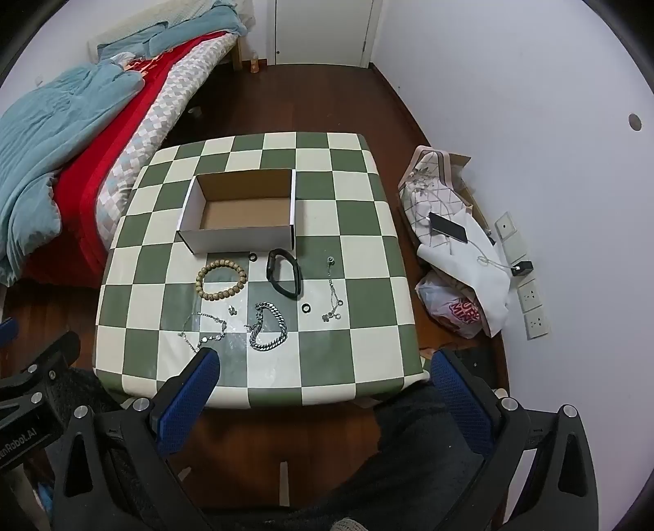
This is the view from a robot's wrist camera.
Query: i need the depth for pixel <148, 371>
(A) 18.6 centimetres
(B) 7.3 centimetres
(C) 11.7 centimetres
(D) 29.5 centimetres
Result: (D)
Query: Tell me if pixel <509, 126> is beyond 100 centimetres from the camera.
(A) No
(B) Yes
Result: (A)
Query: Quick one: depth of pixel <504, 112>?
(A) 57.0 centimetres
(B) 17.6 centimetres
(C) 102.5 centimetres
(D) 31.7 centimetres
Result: (A)
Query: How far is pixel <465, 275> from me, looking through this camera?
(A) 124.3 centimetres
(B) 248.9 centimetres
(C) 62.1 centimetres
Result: (C)
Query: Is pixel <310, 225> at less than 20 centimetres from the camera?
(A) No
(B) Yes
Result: (A)
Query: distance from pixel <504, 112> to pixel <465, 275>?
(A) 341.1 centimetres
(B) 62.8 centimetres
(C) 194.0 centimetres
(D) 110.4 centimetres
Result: (B)
